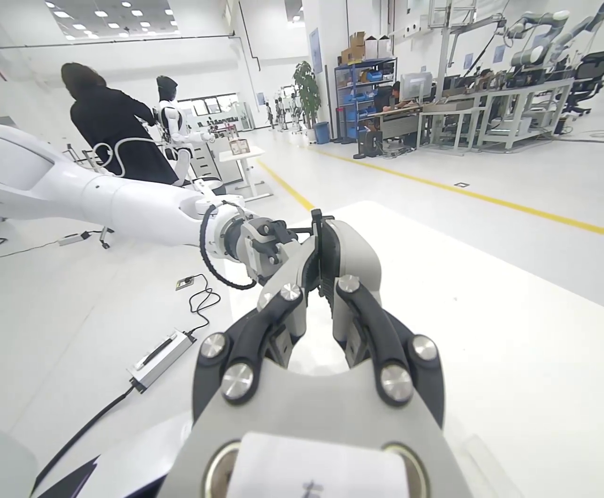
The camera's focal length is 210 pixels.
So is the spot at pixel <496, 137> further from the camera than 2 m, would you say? Yep
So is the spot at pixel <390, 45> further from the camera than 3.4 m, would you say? Yep
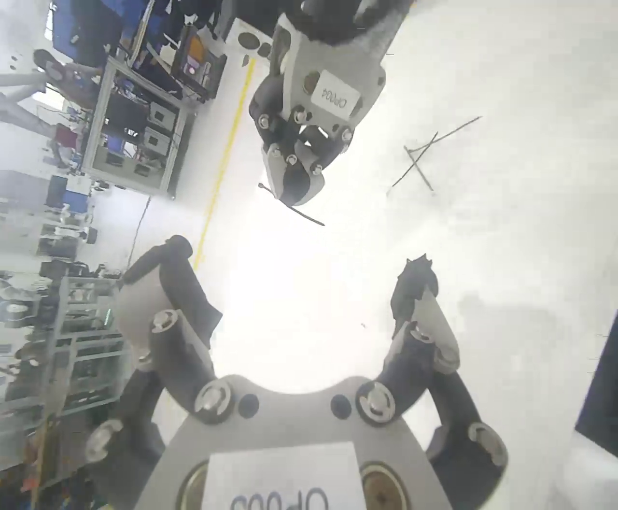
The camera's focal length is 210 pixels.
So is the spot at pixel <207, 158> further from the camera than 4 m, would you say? Nope
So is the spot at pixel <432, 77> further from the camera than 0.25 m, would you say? Yep
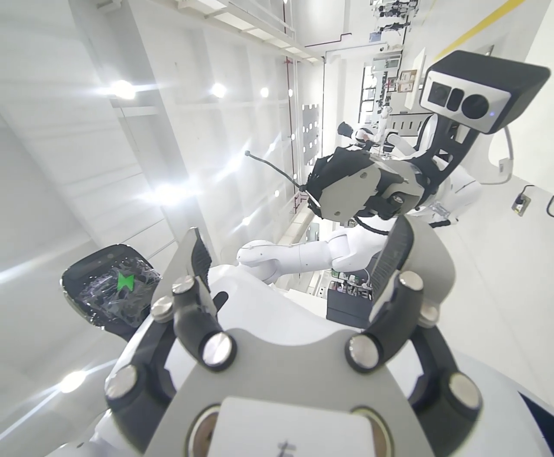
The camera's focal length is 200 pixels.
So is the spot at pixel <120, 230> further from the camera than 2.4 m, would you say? Yep
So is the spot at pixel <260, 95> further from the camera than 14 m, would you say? Nope
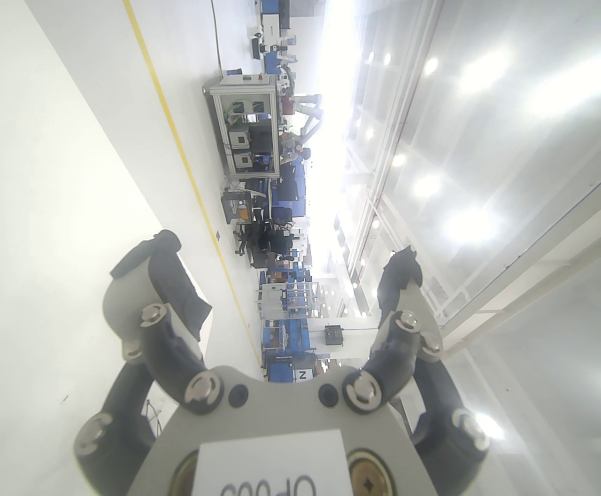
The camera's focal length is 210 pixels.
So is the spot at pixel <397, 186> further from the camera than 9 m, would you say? Nope
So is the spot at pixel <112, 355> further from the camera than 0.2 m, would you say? Yep
